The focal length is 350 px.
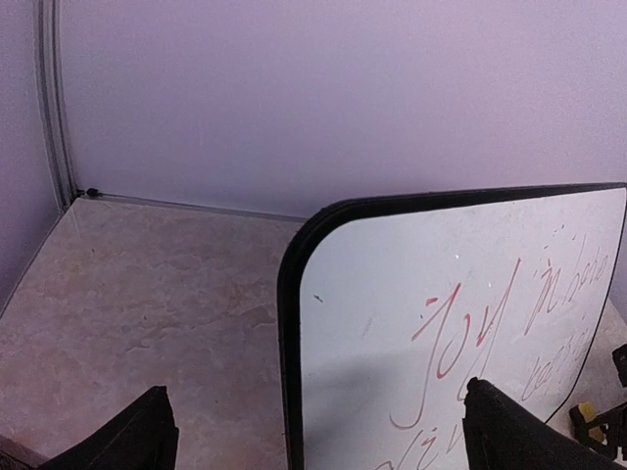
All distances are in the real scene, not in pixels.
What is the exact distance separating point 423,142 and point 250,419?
1.520 ft

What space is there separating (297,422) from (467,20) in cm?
52.6

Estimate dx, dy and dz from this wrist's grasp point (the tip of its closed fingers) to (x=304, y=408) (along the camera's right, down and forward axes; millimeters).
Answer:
(-5, 11, 18)

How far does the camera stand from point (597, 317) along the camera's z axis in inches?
12.38

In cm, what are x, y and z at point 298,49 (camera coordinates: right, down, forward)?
(-2.2, -25.2, 42.3)

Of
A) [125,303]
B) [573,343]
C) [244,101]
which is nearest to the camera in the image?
[573,343]

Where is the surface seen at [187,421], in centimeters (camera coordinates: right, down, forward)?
(-12.3, 18.0, 28.6)

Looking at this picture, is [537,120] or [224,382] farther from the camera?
[537,120]

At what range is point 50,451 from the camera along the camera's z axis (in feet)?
0.701

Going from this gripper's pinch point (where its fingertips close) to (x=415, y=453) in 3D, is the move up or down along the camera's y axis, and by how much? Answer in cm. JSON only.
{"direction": "down", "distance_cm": 7.3}

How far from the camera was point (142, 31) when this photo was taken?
0.379 metres

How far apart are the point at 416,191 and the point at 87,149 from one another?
0.572 meters

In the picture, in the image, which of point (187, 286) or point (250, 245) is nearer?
point (187, 286)

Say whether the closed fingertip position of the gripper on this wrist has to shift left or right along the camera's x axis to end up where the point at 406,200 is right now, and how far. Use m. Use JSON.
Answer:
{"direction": "right", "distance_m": 0.029}

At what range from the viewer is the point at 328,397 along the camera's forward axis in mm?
116

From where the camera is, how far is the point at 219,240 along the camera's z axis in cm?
49.2

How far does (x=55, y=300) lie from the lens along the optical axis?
1.124 feet

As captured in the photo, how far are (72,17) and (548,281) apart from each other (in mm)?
626

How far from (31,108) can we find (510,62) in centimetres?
73.4

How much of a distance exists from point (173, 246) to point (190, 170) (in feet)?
0.445

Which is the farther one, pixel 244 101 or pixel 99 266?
pixel 244 101

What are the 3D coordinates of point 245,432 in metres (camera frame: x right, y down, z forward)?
(-0.067, 0.189, 0.292)

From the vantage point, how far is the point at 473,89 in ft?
1.536

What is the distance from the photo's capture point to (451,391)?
15.9cm

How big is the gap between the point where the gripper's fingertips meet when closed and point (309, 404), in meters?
0.021

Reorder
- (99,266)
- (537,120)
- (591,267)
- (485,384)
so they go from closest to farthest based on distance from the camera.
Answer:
(485,384) < (591,267) < (99,266) < (537,120)

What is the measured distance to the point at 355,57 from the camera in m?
0.435
